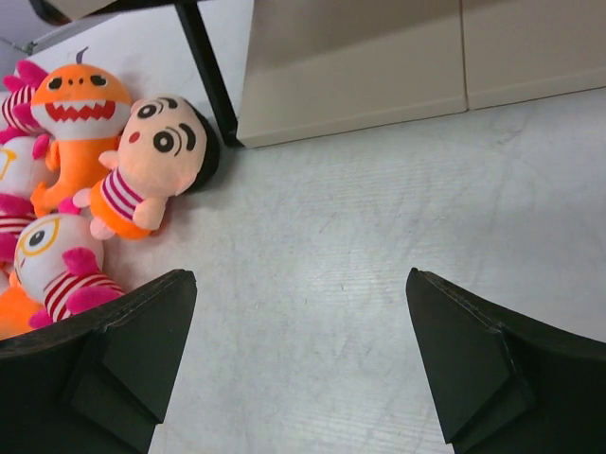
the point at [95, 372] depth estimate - 7.9 centimetres
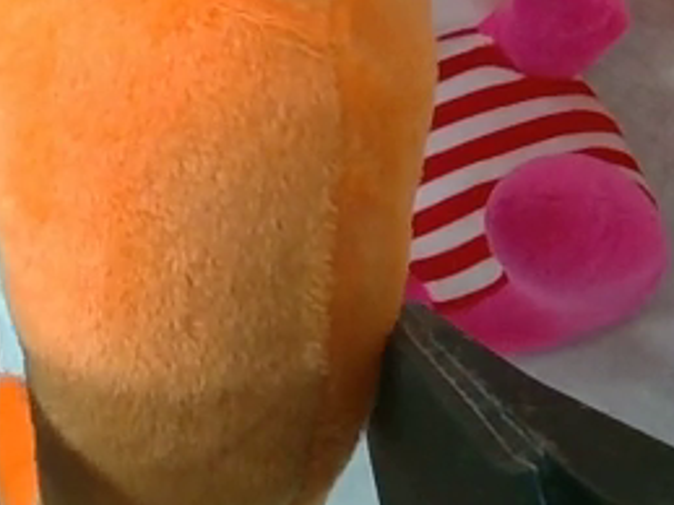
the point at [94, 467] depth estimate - 12.7 centimetres
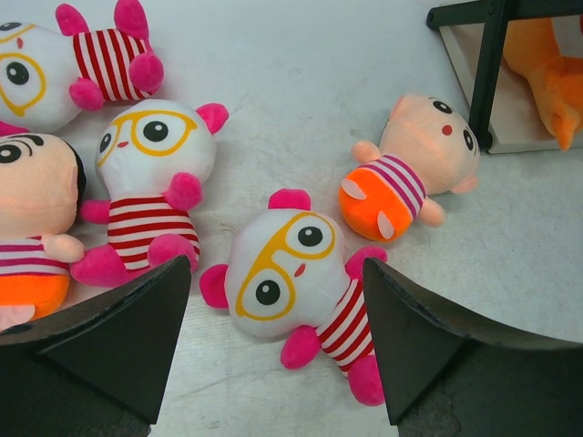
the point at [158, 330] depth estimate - 11.4 centimetres
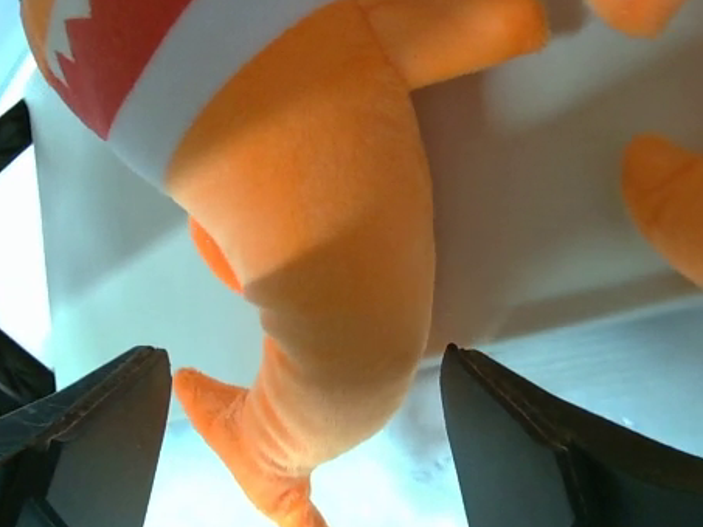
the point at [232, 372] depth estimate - 24.7 centimetres
